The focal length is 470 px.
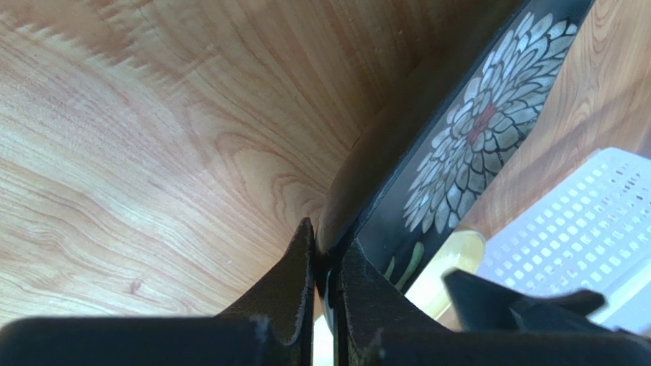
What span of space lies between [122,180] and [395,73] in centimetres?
12.2

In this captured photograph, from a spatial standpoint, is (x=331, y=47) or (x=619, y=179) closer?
(x=331, y=47)

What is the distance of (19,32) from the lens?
11.5 centimetres

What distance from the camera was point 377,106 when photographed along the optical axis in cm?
21.7

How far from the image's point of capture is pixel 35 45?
0.120 meters

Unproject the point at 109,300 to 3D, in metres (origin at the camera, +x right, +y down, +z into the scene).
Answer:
(-0.094, 0.051, 0.206)

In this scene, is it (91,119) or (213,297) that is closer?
(91,119)

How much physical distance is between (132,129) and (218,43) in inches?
1.57

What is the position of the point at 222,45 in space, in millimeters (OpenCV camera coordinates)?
(-33, -45, 150)

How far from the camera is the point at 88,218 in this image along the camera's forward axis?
0.552 feet

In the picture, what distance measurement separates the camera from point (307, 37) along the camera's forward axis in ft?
0.547

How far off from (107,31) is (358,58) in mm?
96

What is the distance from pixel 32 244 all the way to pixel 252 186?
0.278 feet

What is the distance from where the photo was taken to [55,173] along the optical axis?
14.8 cm

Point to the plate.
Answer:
[478, 123]

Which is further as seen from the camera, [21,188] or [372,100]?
[372,100]

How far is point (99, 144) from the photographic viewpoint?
15.0 cm

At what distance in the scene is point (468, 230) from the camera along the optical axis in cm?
39.7
